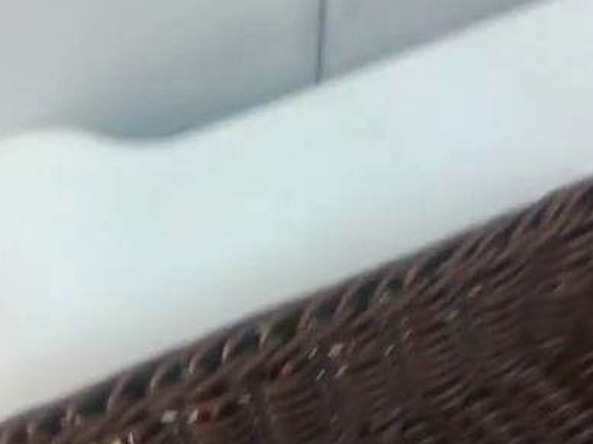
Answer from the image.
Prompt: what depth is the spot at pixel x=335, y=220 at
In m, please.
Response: 0.368 metres

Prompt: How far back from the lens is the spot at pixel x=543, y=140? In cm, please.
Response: 38.9 centimetres

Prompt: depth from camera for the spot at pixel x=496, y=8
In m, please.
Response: 0.468 metres

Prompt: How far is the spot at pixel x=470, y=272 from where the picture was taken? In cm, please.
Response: 27.9 centimetres

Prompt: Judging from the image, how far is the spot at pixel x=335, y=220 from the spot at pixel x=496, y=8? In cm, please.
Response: 16.6 centimetres

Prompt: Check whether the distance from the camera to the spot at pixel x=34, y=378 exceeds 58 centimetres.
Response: no

